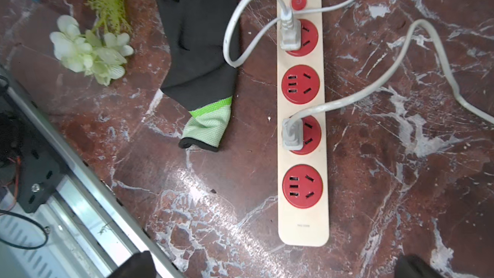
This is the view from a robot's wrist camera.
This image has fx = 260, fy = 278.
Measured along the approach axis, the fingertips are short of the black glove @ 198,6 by 25.9 cm.
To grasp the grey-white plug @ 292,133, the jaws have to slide right.
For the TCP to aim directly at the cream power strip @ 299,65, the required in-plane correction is 2.4 cm right and 1.8 cm up.
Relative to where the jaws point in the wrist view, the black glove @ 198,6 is 6.1 cm up.
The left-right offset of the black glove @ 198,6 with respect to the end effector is 8.9 cm left.
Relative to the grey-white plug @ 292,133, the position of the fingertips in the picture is lower.
